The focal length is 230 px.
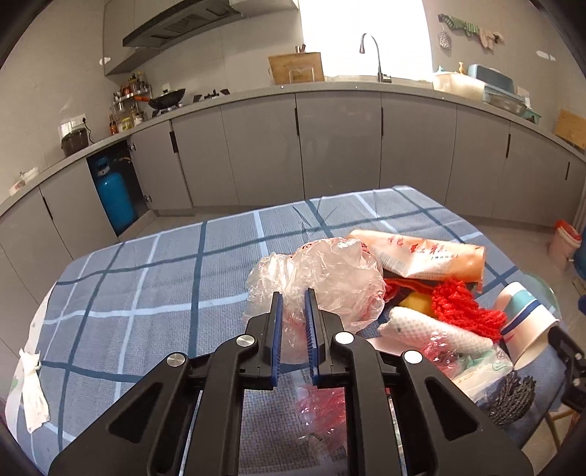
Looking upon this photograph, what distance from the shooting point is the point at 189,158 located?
4.245 feet

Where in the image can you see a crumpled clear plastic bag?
(322, 282)

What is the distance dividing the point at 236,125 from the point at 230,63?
0.798m

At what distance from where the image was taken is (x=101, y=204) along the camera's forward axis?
1.120 metres

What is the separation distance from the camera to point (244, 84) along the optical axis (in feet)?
4.674

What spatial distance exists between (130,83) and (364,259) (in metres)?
2.461

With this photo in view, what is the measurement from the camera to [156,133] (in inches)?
47.70

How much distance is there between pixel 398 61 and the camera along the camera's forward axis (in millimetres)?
1078

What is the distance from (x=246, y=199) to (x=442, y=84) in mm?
1407

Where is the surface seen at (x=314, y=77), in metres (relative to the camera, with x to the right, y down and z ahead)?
(0.157, -1.072, 1.204)

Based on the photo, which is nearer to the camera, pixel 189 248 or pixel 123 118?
pixel 189 248

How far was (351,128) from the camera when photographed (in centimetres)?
100.7

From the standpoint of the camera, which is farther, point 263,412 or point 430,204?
point 430,204

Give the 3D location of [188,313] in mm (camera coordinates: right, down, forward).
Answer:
(-127, 92, 253)

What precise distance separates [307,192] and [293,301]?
1191 mm

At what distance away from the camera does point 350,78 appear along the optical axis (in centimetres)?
124.5

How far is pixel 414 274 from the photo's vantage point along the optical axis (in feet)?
0.643

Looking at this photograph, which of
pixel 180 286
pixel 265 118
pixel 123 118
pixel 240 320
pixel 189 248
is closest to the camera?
pixel 240 320
